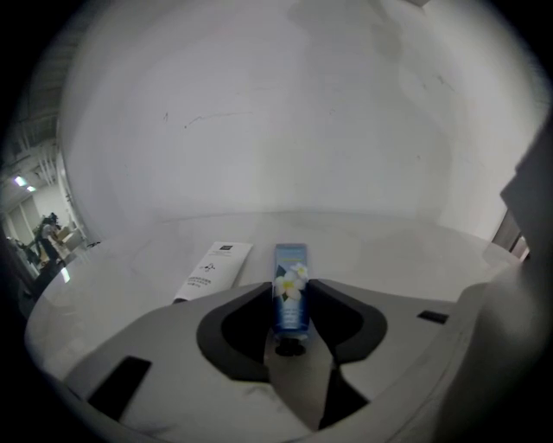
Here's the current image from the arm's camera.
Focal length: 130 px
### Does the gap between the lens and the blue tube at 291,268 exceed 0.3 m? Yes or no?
no

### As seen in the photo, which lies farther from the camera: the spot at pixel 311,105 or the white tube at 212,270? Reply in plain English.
Between the white tube at 212,270 and the spot at pixel 311,105, the one that lies farther from the camera is the spot at pixel 311,105.

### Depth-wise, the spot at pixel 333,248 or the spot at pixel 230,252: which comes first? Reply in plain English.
Comparing how far the spot at pixel 333,248 and the spot at pixel 230,252 are from the camera, the nearer is the spot at pixel 230,252.

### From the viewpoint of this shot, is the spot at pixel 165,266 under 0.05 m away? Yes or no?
no

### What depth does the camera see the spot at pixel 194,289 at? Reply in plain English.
From where the picture was taken, the spot at pixel 194,289 is about 0.077 m away.

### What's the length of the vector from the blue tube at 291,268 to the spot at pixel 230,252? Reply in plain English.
The actual distance between the blue tube at 291,268 and the spot at pixel 230,252 is close to 0.066 m.

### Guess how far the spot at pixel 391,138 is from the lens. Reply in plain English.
The estimated depth of the spot at pixel 391,138 from the camera is 0.160 m.

